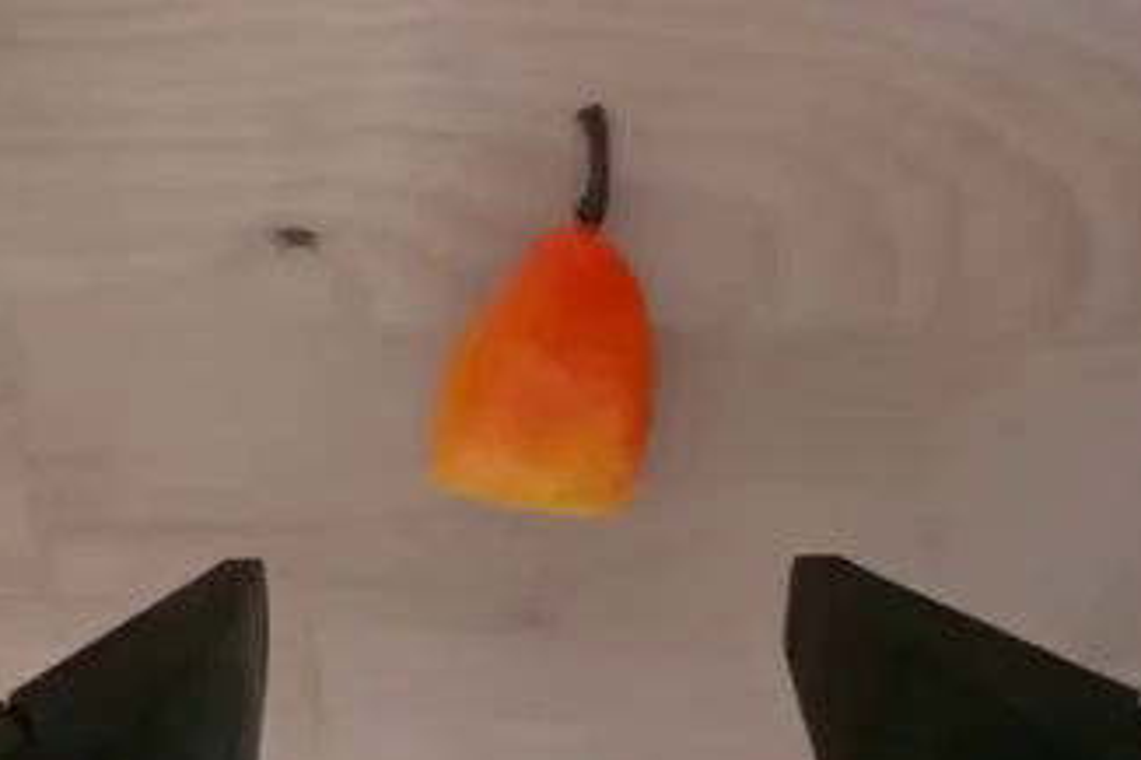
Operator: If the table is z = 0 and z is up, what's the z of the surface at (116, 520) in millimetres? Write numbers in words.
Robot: Zero millimetres
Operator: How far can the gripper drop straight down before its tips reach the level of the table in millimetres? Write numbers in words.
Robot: Fifty-four millimetres
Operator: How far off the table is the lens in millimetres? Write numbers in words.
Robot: One hundred fifty millimetres
